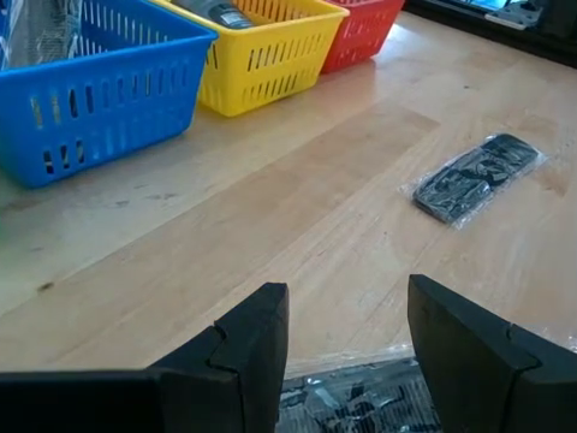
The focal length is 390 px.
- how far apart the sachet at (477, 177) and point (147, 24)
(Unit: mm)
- Best guess: 209 mm.
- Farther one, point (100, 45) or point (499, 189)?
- Point (100, 45) is deeper.
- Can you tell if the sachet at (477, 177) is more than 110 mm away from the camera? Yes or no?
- yes
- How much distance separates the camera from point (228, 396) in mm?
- About 54 mm from the camera.
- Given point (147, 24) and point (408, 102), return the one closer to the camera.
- Point (147, 24) is the nearer one.
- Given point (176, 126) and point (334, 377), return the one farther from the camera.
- point (176, 126)
